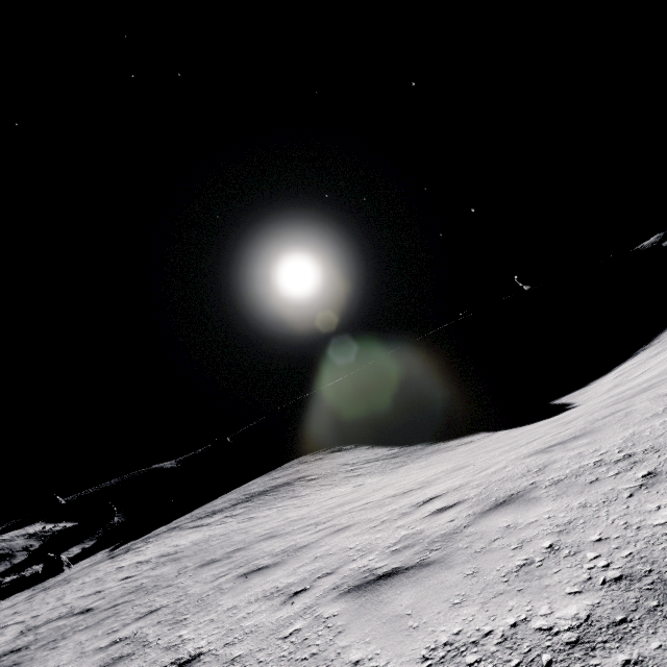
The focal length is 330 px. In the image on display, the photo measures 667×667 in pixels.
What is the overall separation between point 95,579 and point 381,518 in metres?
16.9

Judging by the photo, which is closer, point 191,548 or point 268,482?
point 191,548

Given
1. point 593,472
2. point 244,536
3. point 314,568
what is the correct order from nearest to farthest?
point 593,472
point 314,568
point 244,536

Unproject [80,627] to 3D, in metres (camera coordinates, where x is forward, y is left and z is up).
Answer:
(7.71, 5.84, -6.80)

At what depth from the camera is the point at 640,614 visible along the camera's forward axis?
1.60 metres

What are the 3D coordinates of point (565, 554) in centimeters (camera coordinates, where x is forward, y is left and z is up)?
(233, -162, -155)

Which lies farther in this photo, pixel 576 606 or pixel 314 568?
pixel 314 568

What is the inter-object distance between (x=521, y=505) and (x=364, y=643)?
2250 millimetres

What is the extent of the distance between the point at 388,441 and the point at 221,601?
33.9m

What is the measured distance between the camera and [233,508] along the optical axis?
985 inches

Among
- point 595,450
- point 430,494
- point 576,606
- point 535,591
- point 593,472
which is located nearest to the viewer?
point 576,606

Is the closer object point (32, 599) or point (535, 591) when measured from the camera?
point (535, 591)

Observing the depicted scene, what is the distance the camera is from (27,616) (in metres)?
13.1

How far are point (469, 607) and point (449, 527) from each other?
1871 mm

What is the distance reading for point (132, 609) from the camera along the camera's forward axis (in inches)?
295

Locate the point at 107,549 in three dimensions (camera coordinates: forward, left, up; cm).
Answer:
(4456, 3015, -2890)

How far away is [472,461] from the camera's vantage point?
999cm

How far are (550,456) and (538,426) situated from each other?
1122 cm

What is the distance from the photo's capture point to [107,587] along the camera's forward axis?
12125 mm

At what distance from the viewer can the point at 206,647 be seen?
143 inches

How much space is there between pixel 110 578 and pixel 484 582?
1748cm

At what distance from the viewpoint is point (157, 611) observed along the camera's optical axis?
6.39 m

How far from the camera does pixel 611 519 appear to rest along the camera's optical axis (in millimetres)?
2521
